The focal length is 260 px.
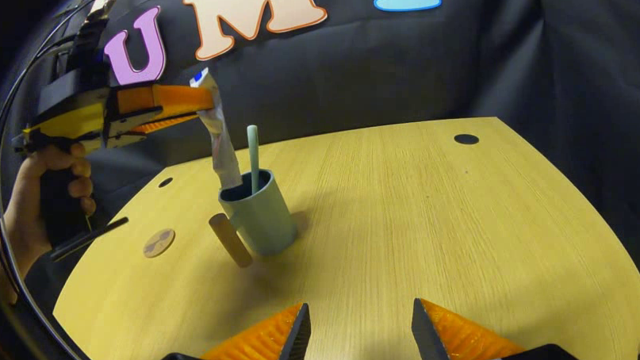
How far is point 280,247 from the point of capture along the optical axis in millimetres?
329

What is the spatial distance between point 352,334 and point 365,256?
111 mm

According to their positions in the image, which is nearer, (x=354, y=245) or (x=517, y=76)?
(x=354, y=245)

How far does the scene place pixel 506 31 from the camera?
41.7cm

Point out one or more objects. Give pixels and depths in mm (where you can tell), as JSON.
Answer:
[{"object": "tube", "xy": [220, 137]}, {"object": "cup", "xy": [258, 212], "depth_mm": 295}, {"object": "toothbrush", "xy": [254, 159], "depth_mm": 337}, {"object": "coaster", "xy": [159, 242], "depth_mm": 420}, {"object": "wooden peg handle", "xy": [230, 240], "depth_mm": 269}, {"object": "bare desktop", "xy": [446, 224], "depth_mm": 292}]

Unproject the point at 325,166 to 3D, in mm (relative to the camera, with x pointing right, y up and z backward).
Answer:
(11, 33, -525)

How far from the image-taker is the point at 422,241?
11.03 inches

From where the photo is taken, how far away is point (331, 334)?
0.673ft

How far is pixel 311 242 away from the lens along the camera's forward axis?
1.099ft

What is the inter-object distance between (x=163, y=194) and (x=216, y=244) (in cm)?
38.2

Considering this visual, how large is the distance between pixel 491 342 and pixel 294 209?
14.29 inches

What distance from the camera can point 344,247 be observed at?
309 mm

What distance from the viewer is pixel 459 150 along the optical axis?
45.0cm

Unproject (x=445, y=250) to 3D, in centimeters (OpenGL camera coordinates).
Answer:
(14.2, -9.2, -25.6)

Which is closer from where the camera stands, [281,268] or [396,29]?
[281,268]

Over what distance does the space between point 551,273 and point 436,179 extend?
248 mm

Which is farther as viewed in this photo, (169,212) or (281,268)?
(169,212)

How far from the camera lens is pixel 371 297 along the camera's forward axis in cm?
23.3
